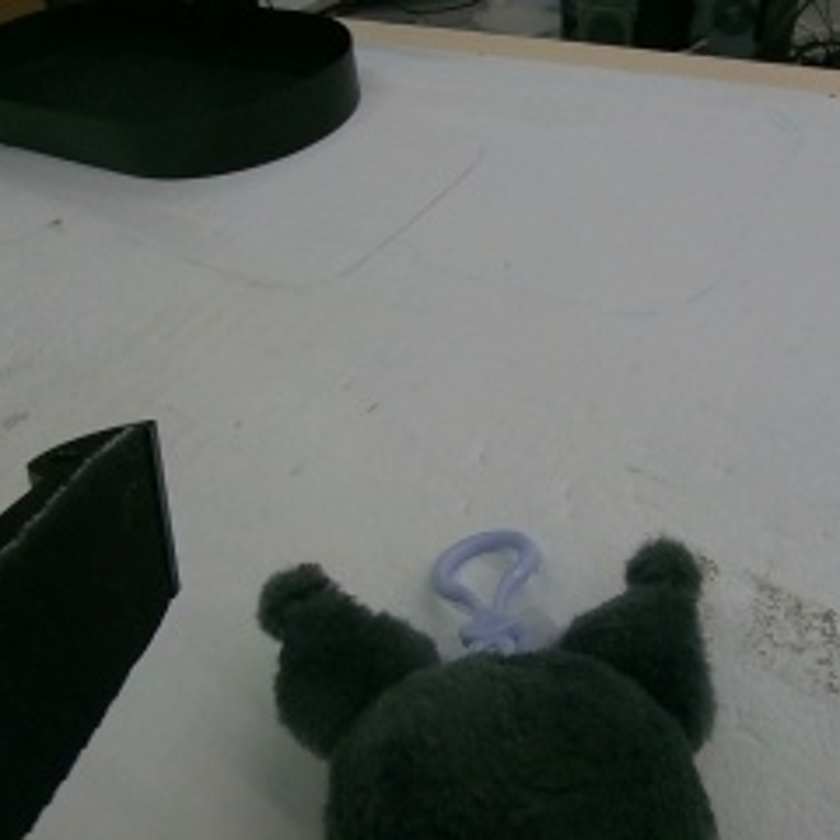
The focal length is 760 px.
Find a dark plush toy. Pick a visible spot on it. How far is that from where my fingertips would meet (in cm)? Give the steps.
Where the fingertips would meet: at (507, 463), depth ≈ 11.2 cm
Dark plush toy: at (526, 743), depth ≈ 11.6 cm
Ahead = object depth - fingertip depth = 11.6 - 11.2 = 0.4 cm
Right of the fingertips ≈ 0.3 cm
Down from the fingertips ≈ 4.3 cm
Distance = sqrt(ahead^2 + right^2 + down^2) = sqrt(0.4^2 + 0.3^2 + 4.3^2) = 4.3 cm
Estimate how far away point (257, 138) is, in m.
0.38
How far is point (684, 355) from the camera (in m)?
0.25
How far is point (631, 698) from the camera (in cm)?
12.7
